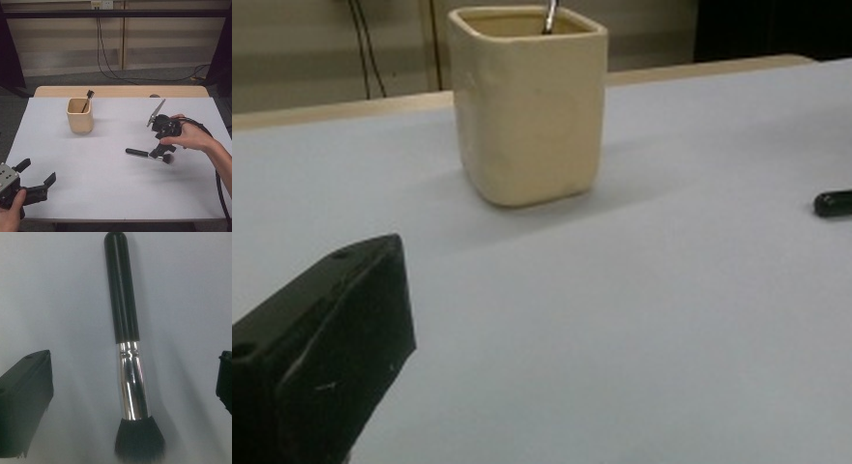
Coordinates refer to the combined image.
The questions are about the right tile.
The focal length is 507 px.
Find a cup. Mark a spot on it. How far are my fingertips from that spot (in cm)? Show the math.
Where the fingertips would meet: pixel (642, 252), depth ≈ 11.4 cm
Cup: pixel (531, 103), depth ≈ 28.8 cm
Ahead = object depth − fingertip depth = 28.8 − 11.4 = 17.4 cm
Right of the fingertips ≈ -4.8 cm
Down from the fingertips ≈ -7.3 cm
Total distance = √(ahead² + right² + down²) = √(17.4² + (-4.8)² + (-7.3)²) = 19.5 cm
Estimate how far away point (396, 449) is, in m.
0.188
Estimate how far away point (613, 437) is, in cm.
19.7
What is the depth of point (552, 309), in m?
0.255
